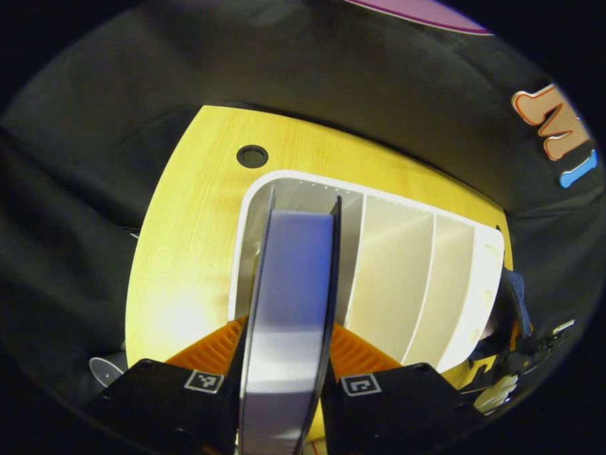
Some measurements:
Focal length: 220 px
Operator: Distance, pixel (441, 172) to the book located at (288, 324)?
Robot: 0.603 metres.
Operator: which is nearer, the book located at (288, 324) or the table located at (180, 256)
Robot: The book.
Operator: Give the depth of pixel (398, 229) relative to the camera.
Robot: 0.220 metres.
